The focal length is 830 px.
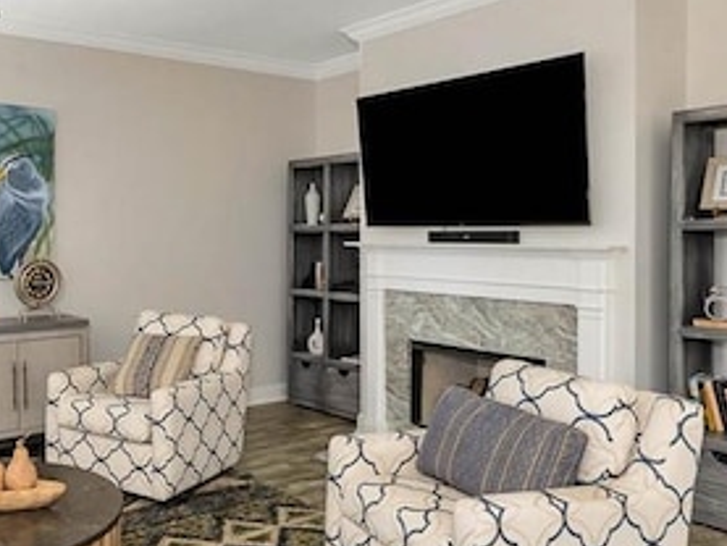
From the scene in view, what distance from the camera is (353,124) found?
6066 millimetres

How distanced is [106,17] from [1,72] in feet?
2.29

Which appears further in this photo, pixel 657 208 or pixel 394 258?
pixel 394 258

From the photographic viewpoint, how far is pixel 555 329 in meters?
4.27

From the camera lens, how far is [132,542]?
3.20m

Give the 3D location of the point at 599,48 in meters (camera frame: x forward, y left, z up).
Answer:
(4.12, -1.03, 1.02)

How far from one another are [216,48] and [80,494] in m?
3.67

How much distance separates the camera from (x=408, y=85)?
16.0 ft

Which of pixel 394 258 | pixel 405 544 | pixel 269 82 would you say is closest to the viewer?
pixel 405 544

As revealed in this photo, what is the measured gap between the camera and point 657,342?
4220 millimetres

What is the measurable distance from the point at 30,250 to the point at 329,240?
209 centimetres

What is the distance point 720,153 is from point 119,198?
10.7 feet

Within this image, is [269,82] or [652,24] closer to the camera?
[652,24]

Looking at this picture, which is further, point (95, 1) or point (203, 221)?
point (203, 221)

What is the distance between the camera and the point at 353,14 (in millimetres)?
4854

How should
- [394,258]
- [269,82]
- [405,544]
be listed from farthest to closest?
[269,82] > [394,258] > [405,544]

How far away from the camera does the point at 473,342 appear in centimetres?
463

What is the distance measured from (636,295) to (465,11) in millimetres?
1709

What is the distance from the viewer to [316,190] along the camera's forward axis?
6.04 m

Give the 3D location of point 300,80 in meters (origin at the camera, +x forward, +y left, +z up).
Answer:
(6.23, 0.50, 1.43)

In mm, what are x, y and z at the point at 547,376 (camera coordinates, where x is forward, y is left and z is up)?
(2973, -589, -352)

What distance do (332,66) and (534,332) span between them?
2755 mm

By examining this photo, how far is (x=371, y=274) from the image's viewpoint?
5.08 metres
